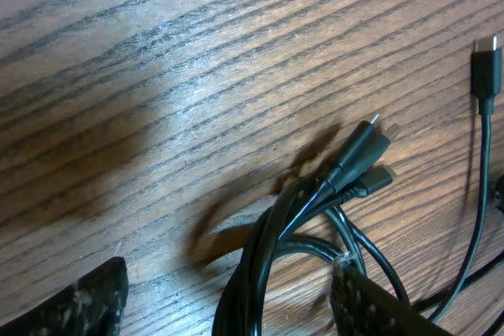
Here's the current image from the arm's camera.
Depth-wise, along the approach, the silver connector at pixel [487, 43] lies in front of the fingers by 10.8 centimeters.
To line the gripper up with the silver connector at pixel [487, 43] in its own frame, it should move 14.0 centimeters right and 6.1 centimeters up.
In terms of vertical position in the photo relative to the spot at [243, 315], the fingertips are further up.
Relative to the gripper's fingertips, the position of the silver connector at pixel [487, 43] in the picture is higher.
